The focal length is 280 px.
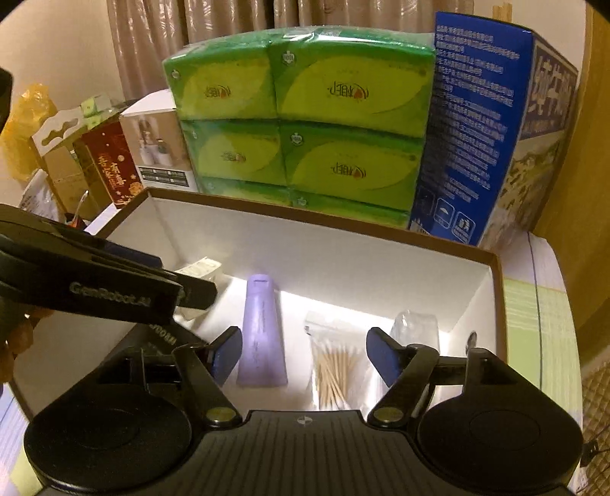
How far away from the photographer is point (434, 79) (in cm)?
18.8

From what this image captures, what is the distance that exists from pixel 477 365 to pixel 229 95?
28.3 centimetres

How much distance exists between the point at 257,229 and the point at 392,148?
0.453 ft

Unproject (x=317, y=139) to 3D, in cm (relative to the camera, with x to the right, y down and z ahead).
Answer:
(1.3, -11.4, 24.4)

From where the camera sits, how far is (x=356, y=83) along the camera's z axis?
19.2 cm

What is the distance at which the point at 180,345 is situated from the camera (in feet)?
0.726

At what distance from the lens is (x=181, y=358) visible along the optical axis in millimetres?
84

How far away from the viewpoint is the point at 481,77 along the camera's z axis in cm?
15.0

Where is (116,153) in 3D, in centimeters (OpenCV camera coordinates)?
(-30.0, -17.6, 35.7)

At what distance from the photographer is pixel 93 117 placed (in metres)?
0.897

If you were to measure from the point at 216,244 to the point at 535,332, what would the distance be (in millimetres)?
378

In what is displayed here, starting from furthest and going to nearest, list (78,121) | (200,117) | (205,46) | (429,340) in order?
1. (78,121)
2. (200,117)
3. (205,46)
4. (429,340)

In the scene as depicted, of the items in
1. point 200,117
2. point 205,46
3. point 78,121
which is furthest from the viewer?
point 78,121

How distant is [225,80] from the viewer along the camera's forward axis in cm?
22.3

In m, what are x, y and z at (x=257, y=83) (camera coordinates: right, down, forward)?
(-0.042, -0.162, 0.217)

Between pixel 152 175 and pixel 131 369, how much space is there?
0.378 metres

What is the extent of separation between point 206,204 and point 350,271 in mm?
145

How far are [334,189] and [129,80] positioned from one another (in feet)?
5.733

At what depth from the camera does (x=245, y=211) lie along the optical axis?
0.783ft

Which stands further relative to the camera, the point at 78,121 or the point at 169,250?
the point at 78,121

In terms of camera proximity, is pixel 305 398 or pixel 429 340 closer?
pixel 429 340

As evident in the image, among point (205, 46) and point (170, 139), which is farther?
point (170, 139)

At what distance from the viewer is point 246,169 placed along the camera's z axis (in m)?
0.301
